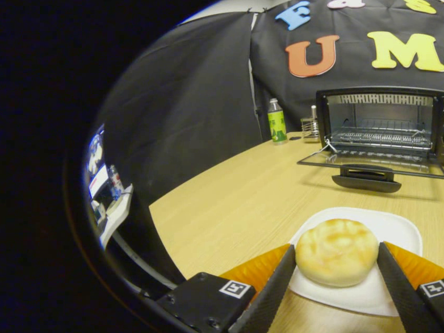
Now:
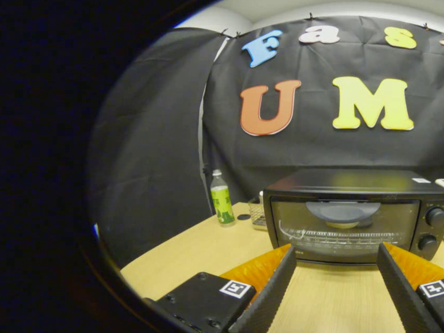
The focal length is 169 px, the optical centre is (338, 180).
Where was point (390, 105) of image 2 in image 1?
[422, 52]
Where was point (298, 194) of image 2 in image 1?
[345, 91]
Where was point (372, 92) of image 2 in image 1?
[404, 42]
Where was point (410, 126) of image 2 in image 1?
[443, 69]
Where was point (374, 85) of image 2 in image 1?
[405, 37]
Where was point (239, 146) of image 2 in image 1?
[289, 86]
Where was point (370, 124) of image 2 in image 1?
[406, 65]
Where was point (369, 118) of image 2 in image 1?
[404, 60]
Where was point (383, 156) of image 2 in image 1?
hidden
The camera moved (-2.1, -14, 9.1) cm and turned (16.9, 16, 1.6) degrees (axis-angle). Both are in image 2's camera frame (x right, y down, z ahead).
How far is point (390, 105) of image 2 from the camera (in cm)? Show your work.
In image 1: (422, 52)
Lens distortion: too large to triangulate
Estimated depth: about 62.4 cm
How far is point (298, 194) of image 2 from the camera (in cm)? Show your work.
In image 1: (345, 91)
Lens distortion: too large to triangulate
Estimated depth: about 25.5 cm
